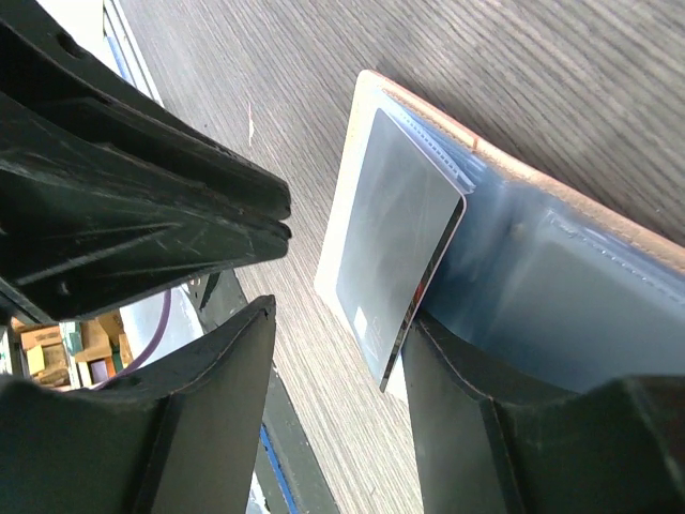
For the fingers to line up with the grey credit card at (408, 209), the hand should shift 2 cm right.
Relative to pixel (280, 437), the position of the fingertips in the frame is higher.
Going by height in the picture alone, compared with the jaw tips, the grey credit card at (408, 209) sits higher.
